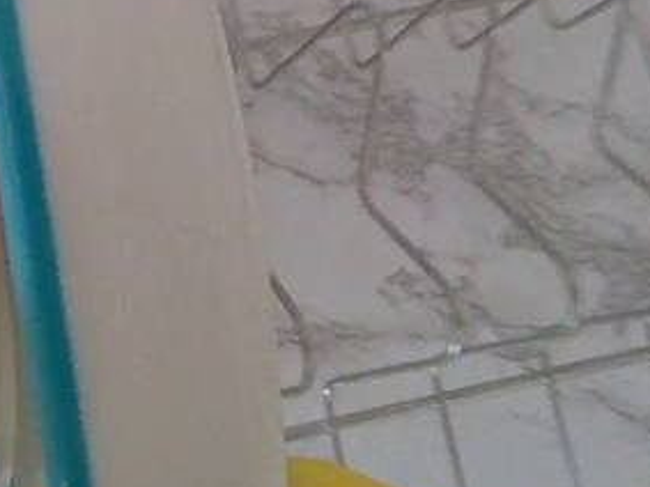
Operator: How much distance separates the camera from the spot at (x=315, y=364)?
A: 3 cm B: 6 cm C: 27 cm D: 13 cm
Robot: C: 27 cm
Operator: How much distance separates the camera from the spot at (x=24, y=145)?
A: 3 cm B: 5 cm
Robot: B: 5 cm
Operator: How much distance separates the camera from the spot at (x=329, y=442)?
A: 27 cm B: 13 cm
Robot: A: 27 cm
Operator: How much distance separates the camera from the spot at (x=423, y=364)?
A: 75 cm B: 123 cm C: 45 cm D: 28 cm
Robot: D: 28 cm
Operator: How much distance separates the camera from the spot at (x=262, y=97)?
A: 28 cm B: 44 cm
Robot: A: 28 cm
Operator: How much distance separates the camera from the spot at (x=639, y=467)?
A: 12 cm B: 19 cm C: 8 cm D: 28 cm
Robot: D: 28 cm
